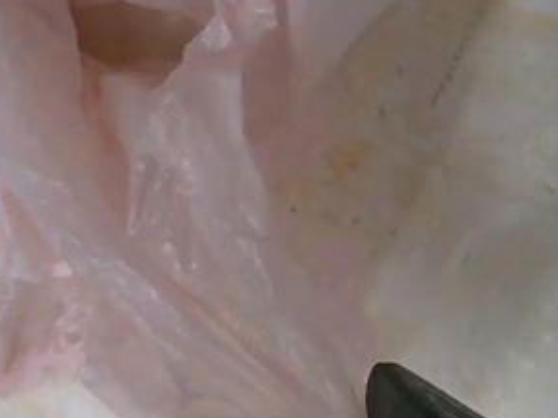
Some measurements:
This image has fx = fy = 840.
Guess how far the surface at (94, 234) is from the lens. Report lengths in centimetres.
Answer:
17.7
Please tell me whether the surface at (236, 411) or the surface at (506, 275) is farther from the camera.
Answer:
surface at (506, 275)
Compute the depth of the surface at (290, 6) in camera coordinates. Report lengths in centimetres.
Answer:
19.4
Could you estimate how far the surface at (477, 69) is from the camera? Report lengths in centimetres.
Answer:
21.2
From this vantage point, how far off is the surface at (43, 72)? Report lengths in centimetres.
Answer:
19.0
